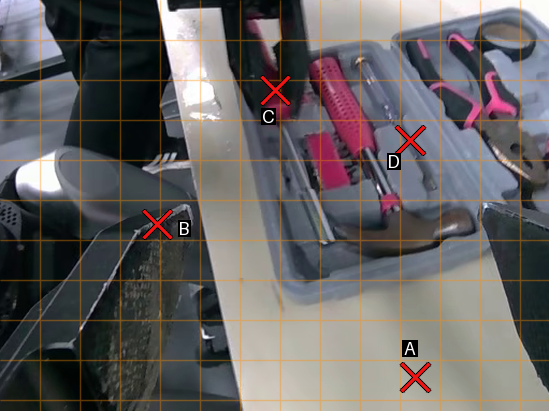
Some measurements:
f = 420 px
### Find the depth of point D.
267 millimetres

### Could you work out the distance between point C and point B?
195 millimetres

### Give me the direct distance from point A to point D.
146 millimetres

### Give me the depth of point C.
261 millimetres

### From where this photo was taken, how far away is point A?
189 millimetres

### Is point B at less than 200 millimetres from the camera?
yes

